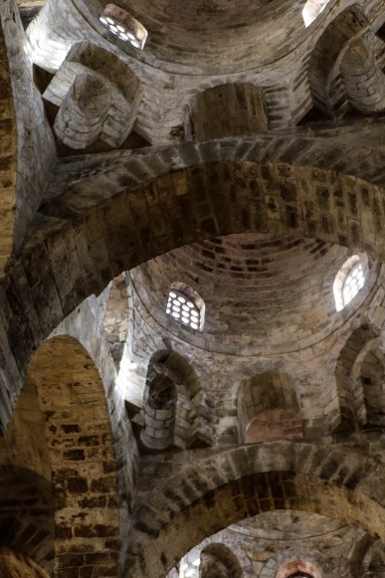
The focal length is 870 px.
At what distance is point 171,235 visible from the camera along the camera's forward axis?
8.41 metres

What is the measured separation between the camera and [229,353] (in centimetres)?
1213

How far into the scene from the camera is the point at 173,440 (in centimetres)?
1045

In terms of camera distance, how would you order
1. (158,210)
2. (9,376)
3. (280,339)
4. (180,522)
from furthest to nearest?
(280,339), (180,522), (158,210), (9,376)

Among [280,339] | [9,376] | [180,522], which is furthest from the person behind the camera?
[280,339]

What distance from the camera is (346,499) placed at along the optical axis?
31.9ft

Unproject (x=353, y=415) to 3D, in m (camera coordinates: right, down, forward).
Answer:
(1.91, 1.49, 10.22)

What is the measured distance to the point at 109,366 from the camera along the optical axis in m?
10.1

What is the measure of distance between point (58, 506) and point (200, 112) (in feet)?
15.4

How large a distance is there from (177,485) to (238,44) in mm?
5787

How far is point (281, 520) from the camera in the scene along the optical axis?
13.2m

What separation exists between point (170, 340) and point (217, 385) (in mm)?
945

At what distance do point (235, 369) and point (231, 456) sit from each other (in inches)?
73.0

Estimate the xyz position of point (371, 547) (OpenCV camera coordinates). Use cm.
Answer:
(257, 372, 1234)

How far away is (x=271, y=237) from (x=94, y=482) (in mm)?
6364

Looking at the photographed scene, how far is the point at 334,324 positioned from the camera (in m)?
11.7

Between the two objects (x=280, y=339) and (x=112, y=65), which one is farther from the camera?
(x=280, y=339)

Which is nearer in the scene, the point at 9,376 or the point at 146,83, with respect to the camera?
the point at 9,376

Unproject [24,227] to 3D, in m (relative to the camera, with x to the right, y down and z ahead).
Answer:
(-1.41, -0.52, 7.34)

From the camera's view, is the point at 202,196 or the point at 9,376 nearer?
the point at 9,376

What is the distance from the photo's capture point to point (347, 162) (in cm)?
762

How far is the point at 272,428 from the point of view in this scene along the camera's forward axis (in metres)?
14.0

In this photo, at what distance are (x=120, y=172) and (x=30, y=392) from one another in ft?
10.7
